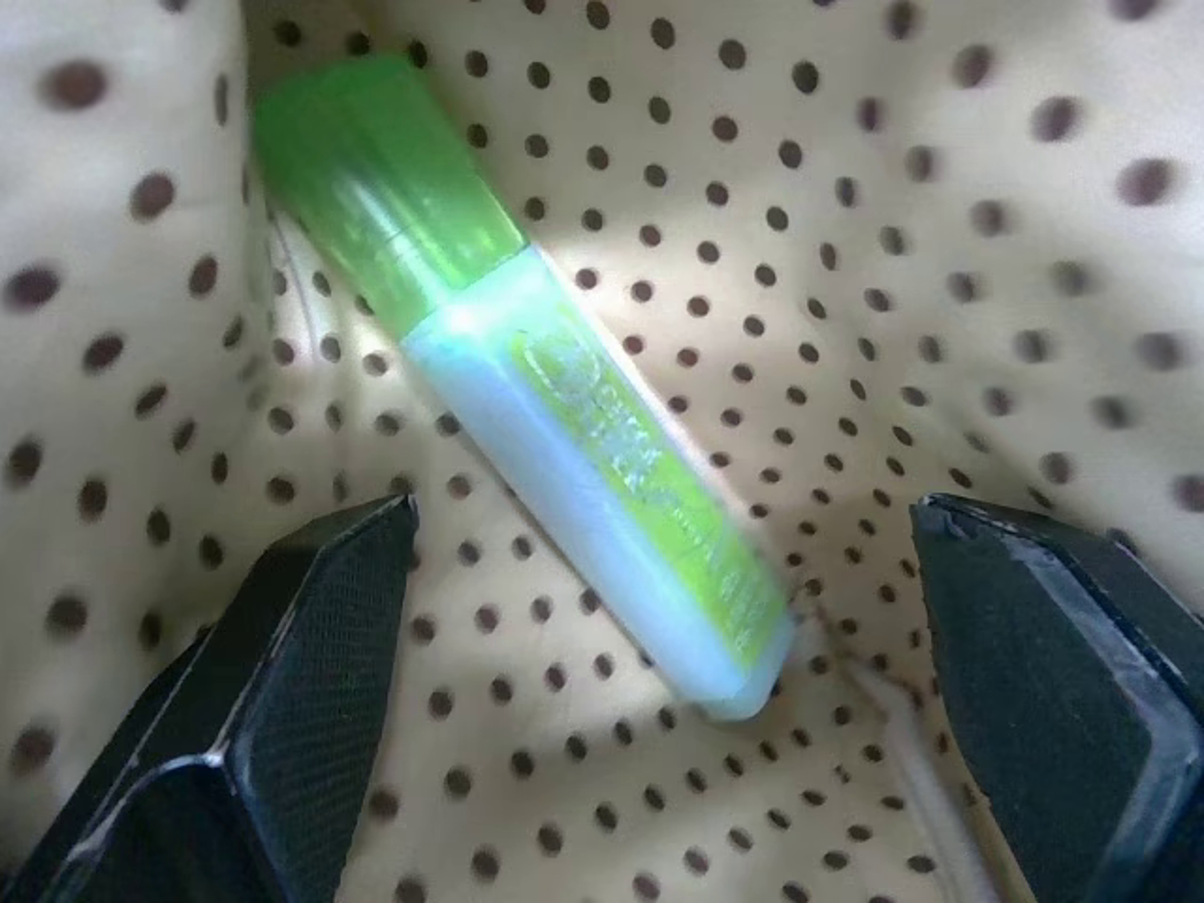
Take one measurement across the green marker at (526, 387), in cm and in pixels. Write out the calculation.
Real span ≈ 2.3 cm
Edges: (470, 433), (596, 332)
Apparent span = sqrt((596 - 470)^2 + (433 - 332)^2) = 161 px
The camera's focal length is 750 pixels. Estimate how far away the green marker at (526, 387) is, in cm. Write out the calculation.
Distance = focal length * real span / apparent span = 750 * 2.3 / 161 = 10.7 cm
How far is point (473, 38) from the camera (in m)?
0.091
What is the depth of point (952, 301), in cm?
8.5
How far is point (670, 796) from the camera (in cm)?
11.5
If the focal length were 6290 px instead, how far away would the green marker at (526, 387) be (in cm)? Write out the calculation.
Distance = focal length * real span / apparent span = 6290 * 2.3 / 161 = 89.9 cm
